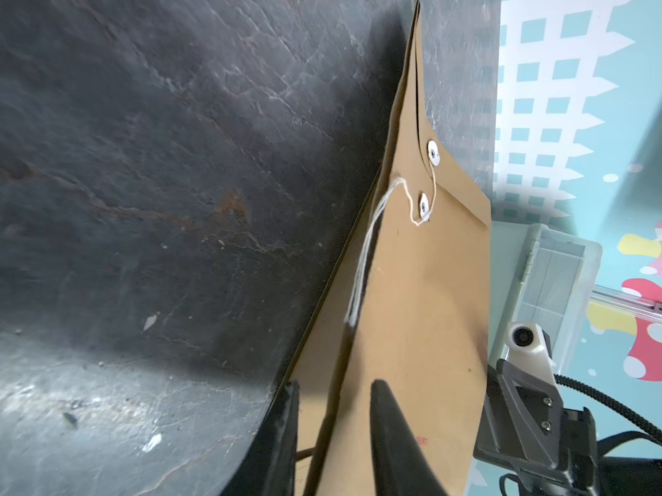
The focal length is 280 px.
the depth at the surface at [13, 164] (inches)? A rough figure will do. Number only.
3
Does the surface at [619, 117] or the surface at [440, 37] sit farther from the camera?
surface at [619, 117]
Determine whether the surface at [608, 115] is located at a distance greater than 11 inches from the camera. Yes or no?
Yes
From where this photo was taken, how far away is the surface at [583, 29] (inches)? A rough figure will do. Number only.
15
Is the surface at [238, 130] at a shallower depth than the surface at [472, 213]? Yes or no?
Yes
